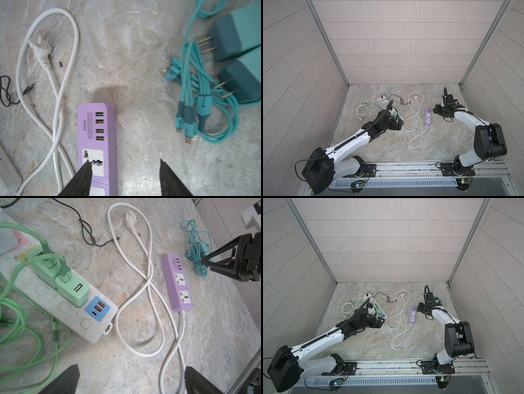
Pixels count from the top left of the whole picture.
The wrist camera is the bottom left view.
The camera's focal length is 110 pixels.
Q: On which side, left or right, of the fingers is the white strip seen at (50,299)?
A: left
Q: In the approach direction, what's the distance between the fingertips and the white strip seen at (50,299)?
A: about 0.10 meters
